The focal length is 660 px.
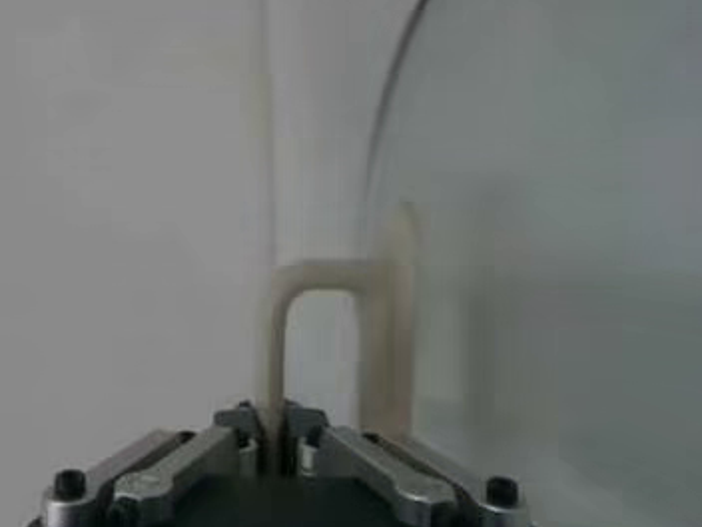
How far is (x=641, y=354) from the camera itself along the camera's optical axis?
7.23 inches

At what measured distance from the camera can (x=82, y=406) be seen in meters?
0.530

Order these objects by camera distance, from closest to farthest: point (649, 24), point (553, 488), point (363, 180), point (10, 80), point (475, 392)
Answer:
point (649, 24) → point (553, 488) → point (475, 392) → point (363, 180) → point (10, 80)

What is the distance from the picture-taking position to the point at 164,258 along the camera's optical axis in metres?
0.536

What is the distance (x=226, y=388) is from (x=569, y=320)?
0.403 meters

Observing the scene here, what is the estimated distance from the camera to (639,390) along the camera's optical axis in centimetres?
18.5

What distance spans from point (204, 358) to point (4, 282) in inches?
7.02

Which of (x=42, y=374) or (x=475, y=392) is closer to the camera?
(x=475, y=392)

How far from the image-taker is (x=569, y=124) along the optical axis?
0.199 meters

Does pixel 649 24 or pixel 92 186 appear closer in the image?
pixel 649 24

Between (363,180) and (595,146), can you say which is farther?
(363,180)

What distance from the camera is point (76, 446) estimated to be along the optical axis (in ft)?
1.746

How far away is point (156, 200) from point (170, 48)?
0.125 meters

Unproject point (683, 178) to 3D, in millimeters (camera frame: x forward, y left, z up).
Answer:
(166, -76, 20)

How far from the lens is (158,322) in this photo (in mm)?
540

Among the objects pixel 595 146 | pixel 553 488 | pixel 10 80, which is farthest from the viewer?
pixel 10 80

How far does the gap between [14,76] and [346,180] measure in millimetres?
306

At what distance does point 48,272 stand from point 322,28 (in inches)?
11.84

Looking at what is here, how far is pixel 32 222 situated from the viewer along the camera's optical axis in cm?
50.5

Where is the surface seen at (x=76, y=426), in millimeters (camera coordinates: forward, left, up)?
(531, 234, -139)

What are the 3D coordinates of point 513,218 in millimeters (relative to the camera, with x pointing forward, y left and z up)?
(229, -52, 15)

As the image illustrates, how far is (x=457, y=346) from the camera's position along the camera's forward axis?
0.276 m

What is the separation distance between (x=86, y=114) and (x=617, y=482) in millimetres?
462
